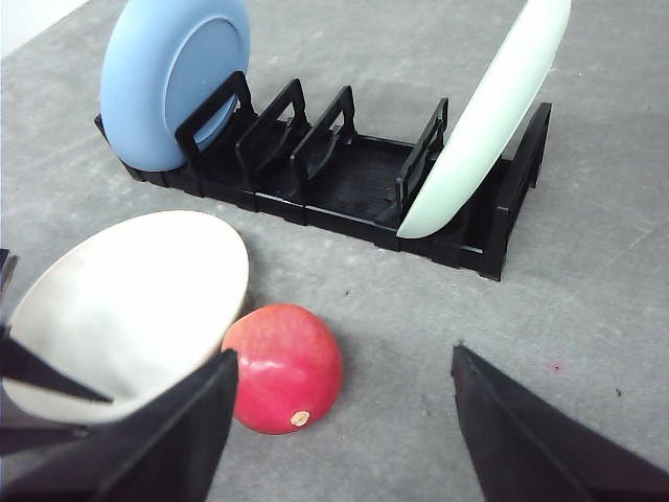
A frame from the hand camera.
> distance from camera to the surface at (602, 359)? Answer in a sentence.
The distance between the lens and the surface at (602, 359) is 12.3 inches.
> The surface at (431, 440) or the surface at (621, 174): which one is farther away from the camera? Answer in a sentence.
Ranking the surface at (431, 440) and the surface at (621, 174) by depth, the farther comes out as the surface at (621, 174).
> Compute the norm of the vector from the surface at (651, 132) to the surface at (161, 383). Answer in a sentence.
The distance of the surface at (651, 132) from the surface at (161, 383) is about 18.5 inches.
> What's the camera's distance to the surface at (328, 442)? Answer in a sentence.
The surface at (328, 442) is at a depth of 12.2 inches.
